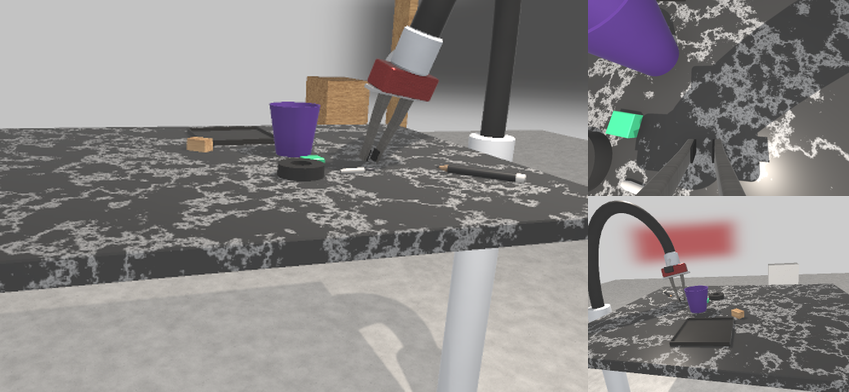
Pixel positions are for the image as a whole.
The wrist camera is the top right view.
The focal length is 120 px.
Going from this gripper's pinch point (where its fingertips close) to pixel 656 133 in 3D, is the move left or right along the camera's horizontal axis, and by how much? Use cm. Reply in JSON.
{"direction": "left", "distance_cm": 6.0}

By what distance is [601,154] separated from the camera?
0.136 meters

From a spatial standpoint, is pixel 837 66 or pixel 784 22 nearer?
pixel 837 66

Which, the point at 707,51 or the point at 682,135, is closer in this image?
the point at 682,135

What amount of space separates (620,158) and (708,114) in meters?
0.119

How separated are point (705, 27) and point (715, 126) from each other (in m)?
0.140

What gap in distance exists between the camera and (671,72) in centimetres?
16.3

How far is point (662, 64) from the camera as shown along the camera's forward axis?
0.144 metres

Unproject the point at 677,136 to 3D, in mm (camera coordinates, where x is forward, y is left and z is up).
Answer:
(140, 48, -46)

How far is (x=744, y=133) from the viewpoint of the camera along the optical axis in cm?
13.0

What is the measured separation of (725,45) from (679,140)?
0.132m

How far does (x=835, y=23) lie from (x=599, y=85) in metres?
0.325

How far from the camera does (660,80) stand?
0.163 m

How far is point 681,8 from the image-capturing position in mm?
189

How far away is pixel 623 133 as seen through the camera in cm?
13.6

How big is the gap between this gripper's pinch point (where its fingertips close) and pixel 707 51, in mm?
120

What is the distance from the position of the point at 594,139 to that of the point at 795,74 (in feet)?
0.798

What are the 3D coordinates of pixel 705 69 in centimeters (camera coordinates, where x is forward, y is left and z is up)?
(15.7, 1.7, 3.7)

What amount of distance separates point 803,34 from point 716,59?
0.113 meters

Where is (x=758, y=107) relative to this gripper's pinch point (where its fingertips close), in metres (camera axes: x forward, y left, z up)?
(0.007, -0.060, 0.040)

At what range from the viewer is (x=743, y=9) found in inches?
6.73

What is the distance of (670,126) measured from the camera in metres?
0.145

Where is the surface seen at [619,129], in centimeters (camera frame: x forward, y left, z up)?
(13.8, 11.4, -3.7)
